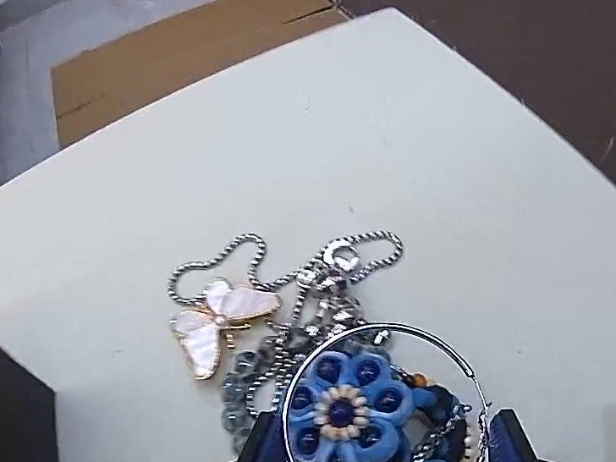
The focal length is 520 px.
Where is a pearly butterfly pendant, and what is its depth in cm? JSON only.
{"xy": [225, 310], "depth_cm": 19.2}
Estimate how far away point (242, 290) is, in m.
0.20
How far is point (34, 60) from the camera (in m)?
1.05
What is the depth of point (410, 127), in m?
0.24
